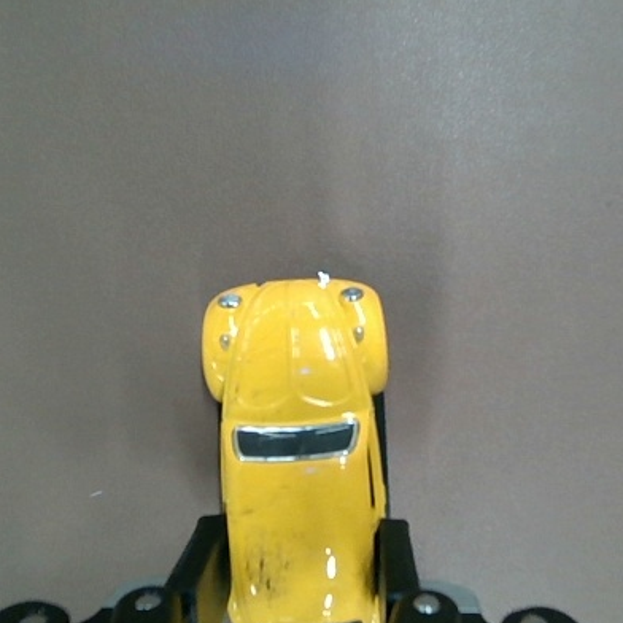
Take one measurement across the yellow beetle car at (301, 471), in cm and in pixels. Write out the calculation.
Real size ≈ 3.7 cm
Opposite edges: (221, 480), (381, 463)
Apparent size = sqrt((381 - 221)^2 + (480 - 463)^2) = 161 px
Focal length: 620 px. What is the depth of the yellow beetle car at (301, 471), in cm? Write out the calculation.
Depth = focal length * real size / apparent size = 620 * 3.7 / 161 = 14.2 cm
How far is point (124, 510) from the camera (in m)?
0.179
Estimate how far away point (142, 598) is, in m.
0.117
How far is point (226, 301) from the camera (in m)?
0.150
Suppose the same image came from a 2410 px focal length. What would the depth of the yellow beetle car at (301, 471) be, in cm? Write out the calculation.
Depth = focal length * real size / apparent size = 2410 * 3.7 / 161 = 55.4 cm
